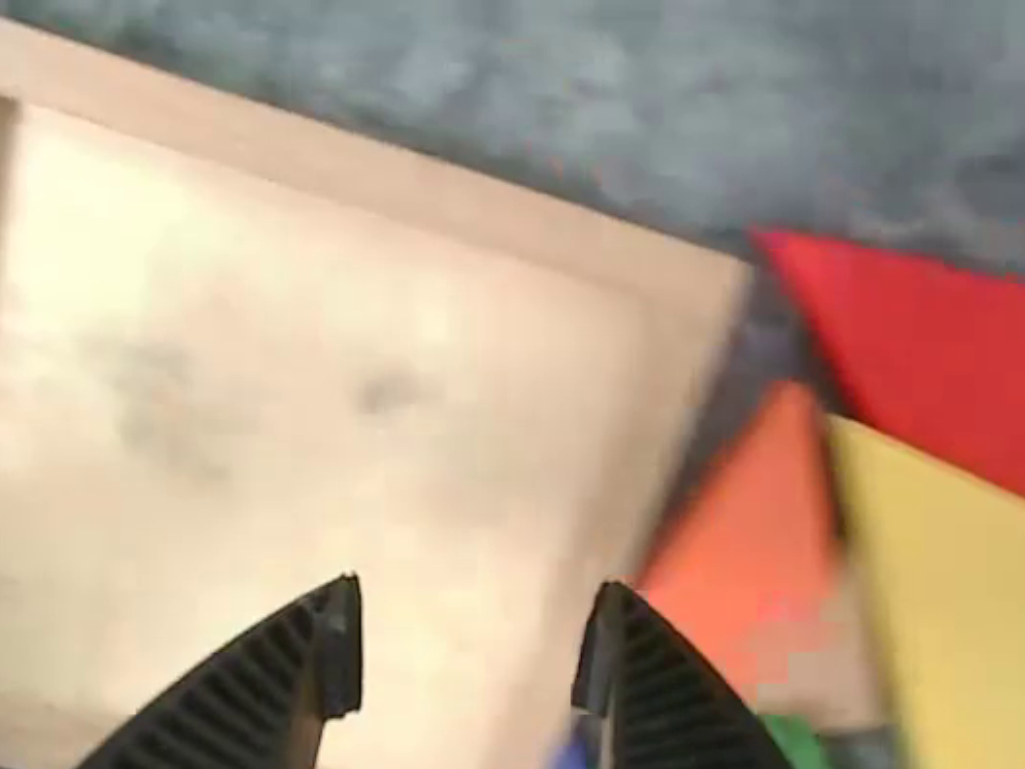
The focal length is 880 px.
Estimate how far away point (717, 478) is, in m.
0.152
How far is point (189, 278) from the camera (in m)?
0.148
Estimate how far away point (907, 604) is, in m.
0.153
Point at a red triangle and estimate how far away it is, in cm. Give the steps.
Pixel: (921, 350)
Edge pixels: (882, 429), (922, 259)
Size in the image = sqrt((922 - 882)^2 + (429 - 259)^2) = 175 px
Physical size ≈ 2.7 cm
Depth = focal length * physical size / size in the image = 880 * 2.7 / 175 = 13.6 cm
